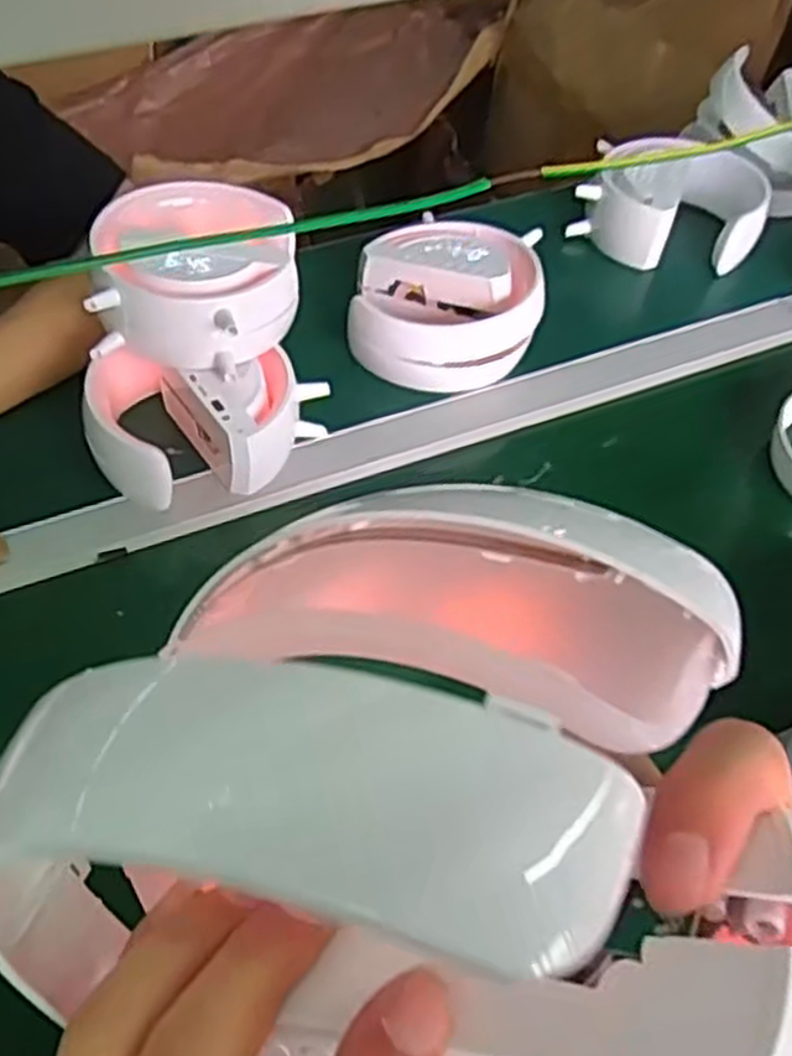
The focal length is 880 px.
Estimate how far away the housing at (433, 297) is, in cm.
71.5
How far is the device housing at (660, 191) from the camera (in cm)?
81.7
